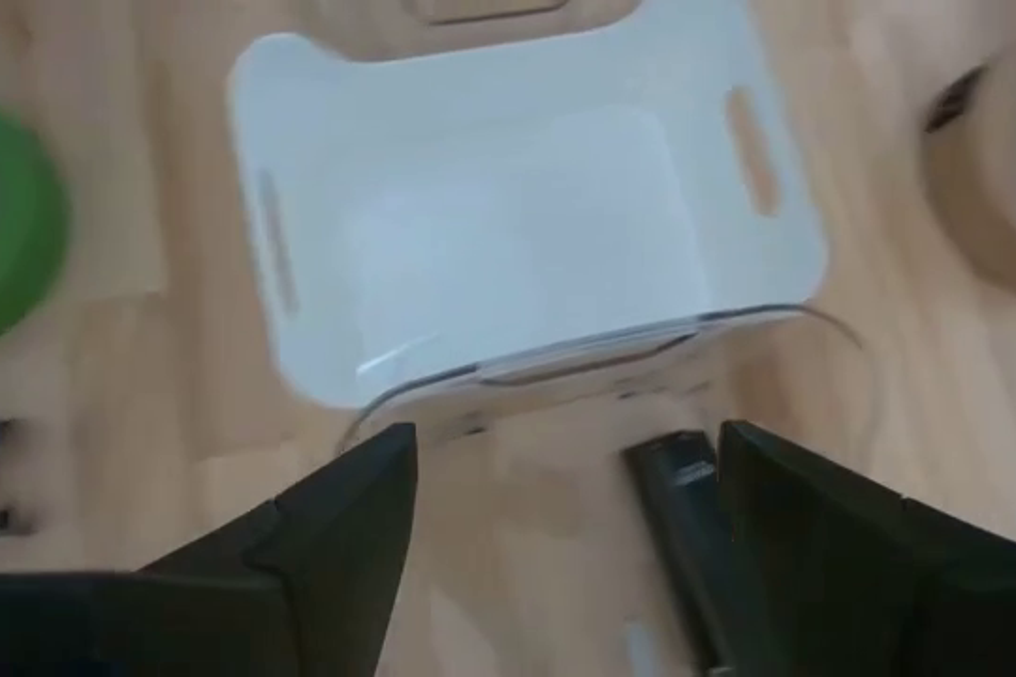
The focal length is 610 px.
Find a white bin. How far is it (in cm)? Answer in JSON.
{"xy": [503, 224], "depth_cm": 29.0}
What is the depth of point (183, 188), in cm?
28.4
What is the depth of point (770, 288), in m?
0.235
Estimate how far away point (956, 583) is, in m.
0.057
